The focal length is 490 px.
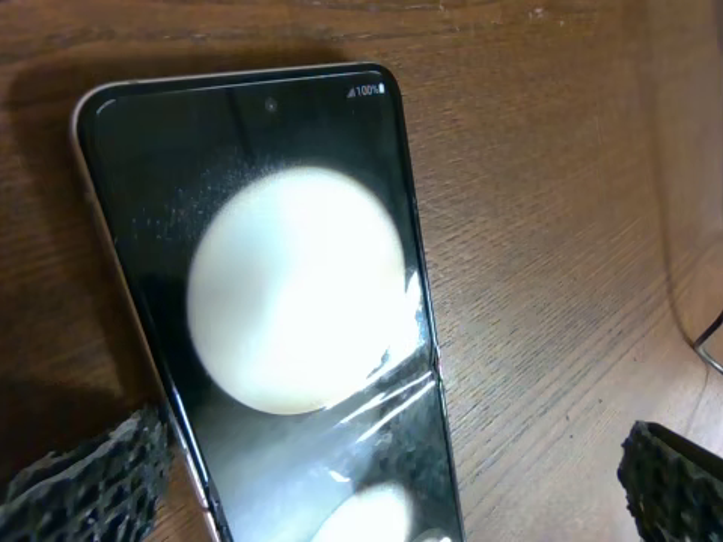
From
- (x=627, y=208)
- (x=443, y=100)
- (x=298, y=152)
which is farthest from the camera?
(x=627, y=208)

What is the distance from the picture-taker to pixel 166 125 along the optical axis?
0.09m

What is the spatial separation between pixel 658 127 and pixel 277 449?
0.790 feet

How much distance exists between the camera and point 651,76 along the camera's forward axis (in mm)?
226

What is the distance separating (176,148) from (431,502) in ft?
0.40

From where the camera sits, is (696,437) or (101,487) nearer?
(101,487)

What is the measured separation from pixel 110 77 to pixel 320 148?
4.1 centimetres

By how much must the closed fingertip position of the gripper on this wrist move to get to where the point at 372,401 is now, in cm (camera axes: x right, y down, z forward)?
(-0.4, 0.0, 3.4)

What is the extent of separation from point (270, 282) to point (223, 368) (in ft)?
0.07

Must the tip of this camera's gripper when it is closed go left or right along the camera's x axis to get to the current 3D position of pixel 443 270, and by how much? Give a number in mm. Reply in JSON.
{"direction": "right", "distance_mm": 18}

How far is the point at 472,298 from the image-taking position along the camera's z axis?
16.1 centimetres

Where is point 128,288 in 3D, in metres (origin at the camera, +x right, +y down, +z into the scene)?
(-0.041, 0.003, 0.089)

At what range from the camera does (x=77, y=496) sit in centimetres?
7.3

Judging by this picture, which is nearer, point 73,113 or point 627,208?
point 73,113

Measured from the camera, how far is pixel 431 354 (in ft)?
0.46

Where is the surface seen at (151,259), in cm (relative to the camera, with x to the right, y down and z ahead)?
(-3.7, -0.2, 9.1)

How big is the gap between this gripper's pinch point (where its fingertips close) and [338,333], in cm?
3.4

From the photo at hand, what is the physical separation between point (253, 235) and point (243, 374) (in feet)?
0.10

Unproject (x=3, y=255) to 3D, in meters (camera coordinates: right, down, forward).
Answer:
(-0.059, -0.003, 0.086)

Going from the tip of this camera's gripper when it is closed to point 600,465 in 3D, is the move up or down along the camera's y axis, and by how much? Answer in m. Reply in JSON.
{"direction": "down", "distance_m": 0.066}

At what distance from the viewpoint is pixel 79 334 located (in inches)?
3.68

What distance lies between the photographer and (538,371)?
0.627ft

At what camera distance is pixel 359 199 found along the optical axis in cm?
11.9

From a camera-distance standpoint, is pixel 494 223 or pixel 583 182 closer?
pixel 494 223

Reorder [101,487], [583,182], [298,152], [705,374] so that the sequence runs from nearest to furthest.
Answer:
[101,487] < [298,152] < [583,182] < [705,374]

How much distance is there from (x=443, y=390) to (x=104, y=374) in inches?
3.88

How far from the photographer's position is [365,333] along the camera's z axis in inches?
4.90
